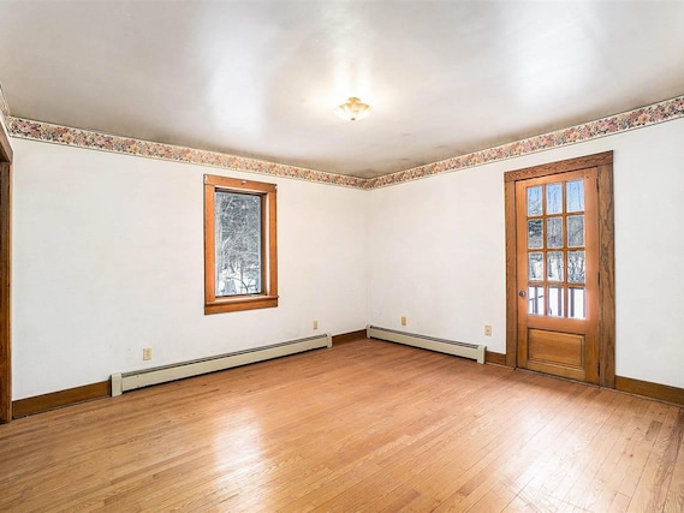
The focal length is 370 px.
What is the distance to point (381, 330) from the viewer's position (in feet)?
18.5

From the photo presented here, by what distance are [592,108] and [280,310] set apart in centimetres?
401

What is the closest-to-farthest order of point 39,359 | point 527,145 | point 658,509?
point 658,509 < point 39,359 < point 527,145

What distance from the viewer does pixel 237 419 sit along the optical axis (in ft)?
9.88

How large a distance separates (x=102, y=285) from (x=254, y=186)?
77.9 inches

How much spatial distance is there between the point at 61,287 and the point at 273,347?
228 cm

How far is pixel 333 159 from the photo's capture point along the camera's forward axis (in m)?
4.74

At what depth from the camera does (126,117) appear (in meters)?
3.29

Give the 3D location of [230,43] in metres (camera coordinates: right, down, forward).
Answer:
(-0.65, -1.24, 2.18)

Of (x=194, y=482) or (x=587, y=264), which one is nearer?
(x=194, y=482)

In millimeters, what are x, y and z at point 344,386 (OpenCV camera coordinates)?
(28, 1299, 3720)

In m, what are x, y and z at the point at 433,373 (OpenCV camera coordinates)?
(1.01, 1.28, 4.05)

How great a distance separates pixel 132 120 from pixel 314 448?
10.3 feet

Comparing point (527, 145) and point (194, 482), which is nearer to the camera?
point (194, 482)

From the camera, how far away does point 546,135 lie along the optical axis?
380cm

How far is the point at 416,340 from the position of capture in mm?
5084

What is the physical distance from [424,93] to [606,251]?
7.42ft

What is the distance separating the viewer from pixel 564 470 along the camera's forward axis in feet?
7.13

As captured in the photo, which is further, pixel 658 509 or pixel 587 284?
pixel 587 284

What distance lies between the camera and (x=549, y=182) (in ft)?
12.5

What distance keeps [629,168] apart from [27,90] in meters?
4.92

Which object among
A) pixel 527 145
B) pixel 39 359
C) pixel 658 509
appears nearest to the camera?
pixel 658 509

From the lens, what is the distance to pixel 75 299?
11.6 feet
